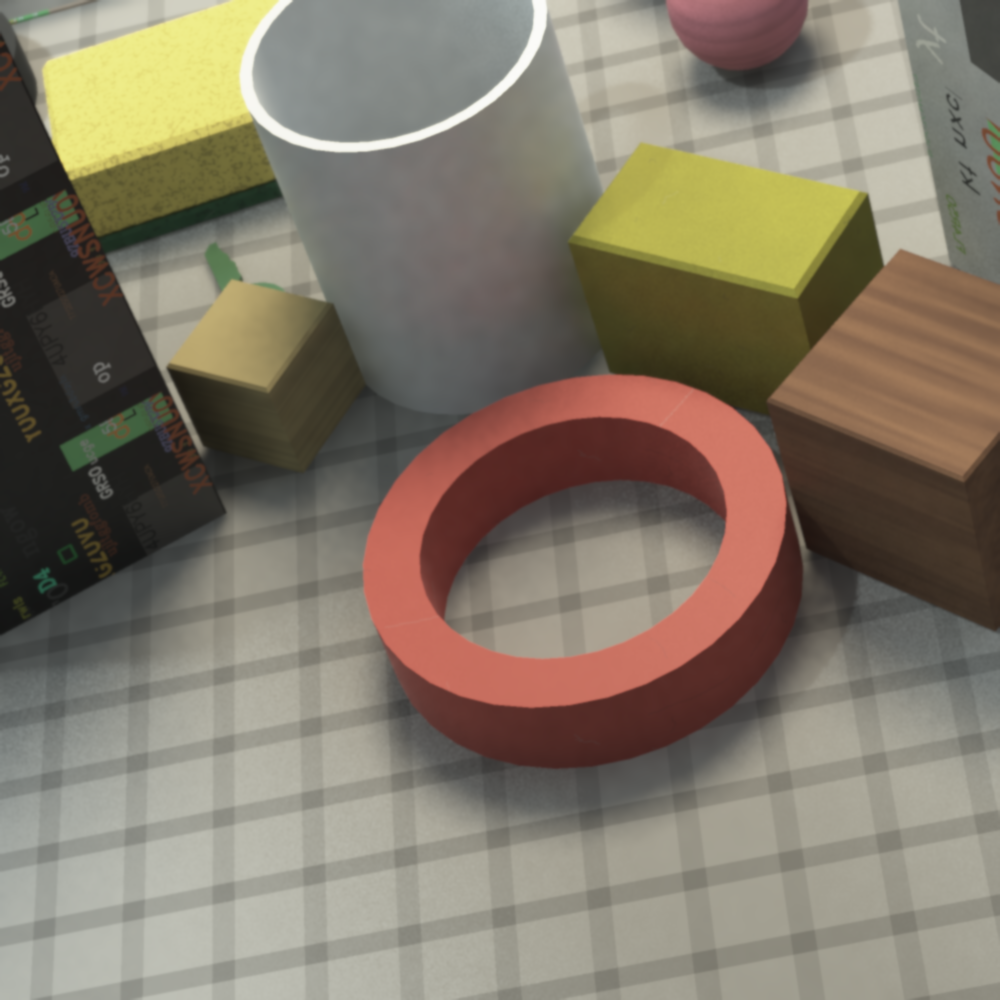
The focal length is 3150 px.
Question: The block at (x=720, y=270) — depth?
Answer: About 76.7 centimeters

Question: How far off is the sponge at (x=161, y=125) from whoever took this picture?
Answer: About 88.8 centimeters

Question: How far is the cube at (x=267, y=375) from me, looking through this camera?
Answer: About 80.8 centimeters

Question: Distance of the cube at (x=267, y=375) relative to the block at (x=720, y=270)?
Answer: About 12.3 centimeters

